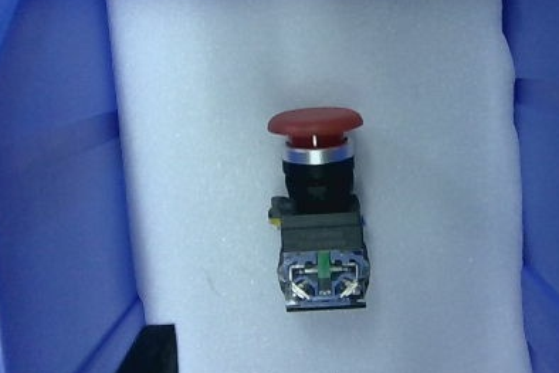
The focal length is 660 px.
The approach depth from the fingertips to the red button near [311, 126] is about 3.8 inches.
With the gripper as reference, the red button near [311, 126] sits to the left.
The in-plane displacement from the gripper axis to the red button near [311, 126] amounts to 0.8 inches left and 1.4 inches up.
